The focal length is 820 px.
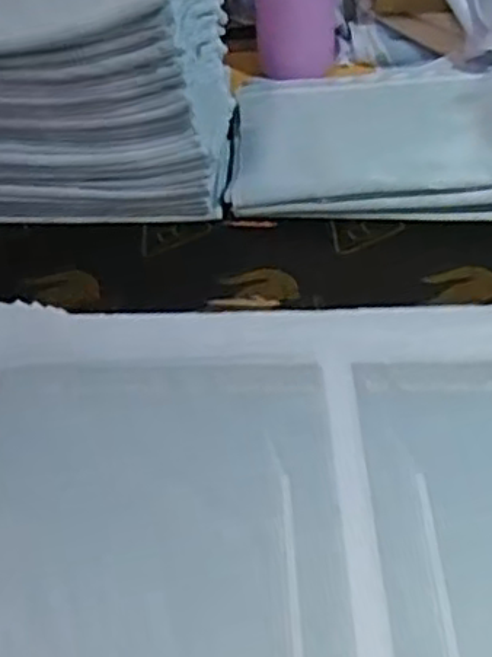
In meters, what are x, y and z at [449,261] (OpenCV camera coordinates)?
(0.199, -0.066, 0.810)

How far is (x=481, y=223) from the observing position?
0.837 meters

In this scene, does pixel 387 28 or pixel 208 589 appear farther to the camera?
pixel 387 28

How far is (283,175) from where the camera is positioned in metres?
0.833

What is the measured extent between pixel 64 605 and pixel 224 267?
355mm

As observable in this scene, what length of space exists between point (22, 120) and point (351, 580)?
1.610 ft

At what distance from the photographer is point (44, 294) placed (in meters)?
0.804

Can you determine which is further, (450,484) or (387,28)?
(387,28)

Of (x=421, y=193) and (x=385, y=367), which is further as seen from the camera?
(x=421, y=193)

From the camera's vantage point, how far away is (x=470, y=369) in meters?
0.733

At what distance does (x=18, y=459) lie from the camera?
0.673m

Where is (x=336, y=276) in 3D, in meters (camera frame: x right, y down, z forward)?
(0.089, -0.052, 0.808)

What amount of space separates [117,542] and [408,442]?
251 mm

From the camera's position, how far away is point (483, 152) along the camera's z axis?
81.8 cm

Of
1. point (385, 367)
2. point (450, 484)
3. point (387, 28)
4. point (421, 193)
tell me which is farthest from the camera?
point (387, 28)

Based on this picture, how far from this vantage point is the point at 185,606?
620mm

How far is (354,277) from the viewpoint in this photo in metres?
0.806

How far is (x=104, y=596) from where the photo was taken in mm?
619

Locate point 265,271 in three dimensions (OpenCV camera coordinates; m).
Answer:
(0.019, -0.057, 0.812)

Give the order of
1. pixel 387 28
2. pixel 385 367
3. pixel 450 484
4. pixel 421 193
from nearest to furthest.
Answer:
1. pixel 450 484
2. pixel 385 367
3. pixel 421 193
4. pixel 387 28

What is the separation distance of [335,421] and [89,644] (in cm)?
26.5

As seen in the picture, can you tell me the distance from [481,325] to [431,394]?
0.301ft

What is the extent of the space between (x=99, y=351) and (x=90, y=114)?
219mm
